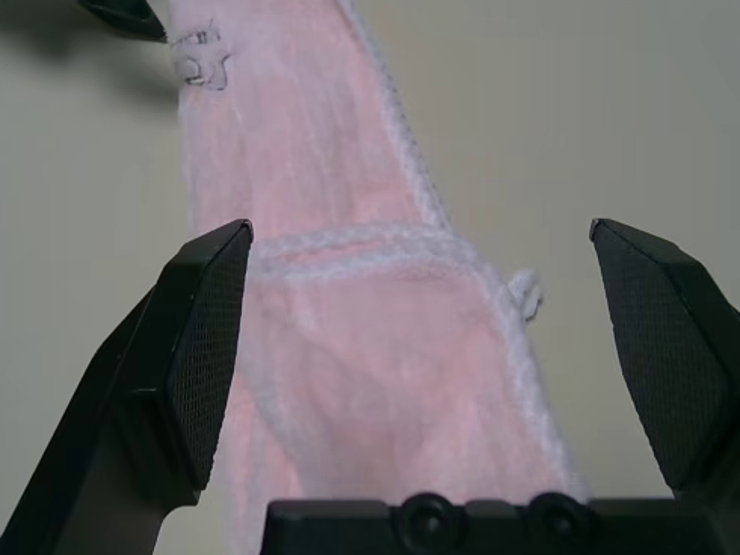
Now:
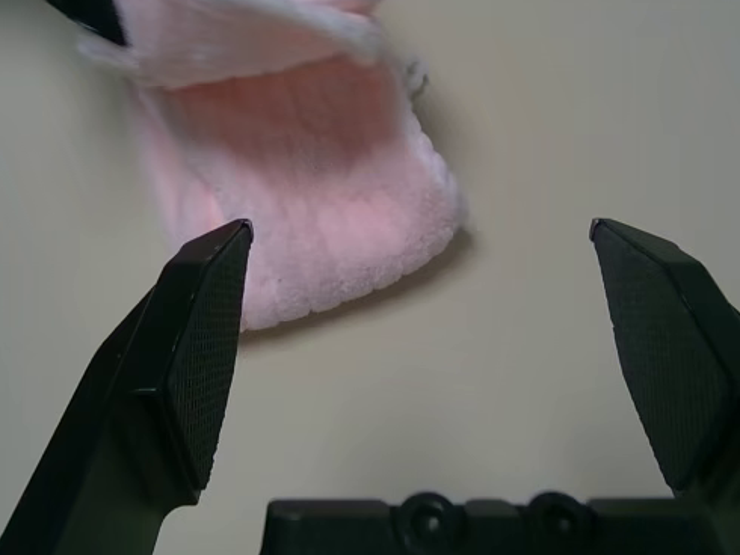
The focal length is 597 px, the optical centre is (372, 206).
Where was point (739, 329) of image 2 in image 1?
on the gripper
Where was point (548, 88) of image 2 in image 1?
hidden
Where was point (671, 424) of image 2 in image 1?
on the gripper
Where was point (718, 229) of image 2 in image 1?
out of view
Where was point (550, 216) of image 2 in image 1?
[605, 398]
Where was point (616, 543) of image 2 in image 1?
on the gripper
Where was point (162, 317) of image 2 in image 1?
on the gripper
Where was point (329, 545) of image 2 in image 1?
on the gripper
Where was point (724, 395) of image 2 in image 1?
on the gripper
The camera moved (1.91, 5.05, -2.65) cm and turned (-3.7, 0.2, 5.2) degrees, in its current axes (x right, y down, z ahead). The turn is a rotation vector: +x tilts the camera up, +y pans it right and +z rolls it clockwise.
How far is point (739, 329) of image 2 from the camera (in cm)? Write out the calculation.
In image 1: it moves with the camera, so can't triangulate
Depth by eye ~ 8.4 cm
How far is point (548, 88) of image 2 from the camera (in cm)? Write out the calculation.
In image 1: hidden, so can't triangulate
Depth by eye ~ 30.5 cm
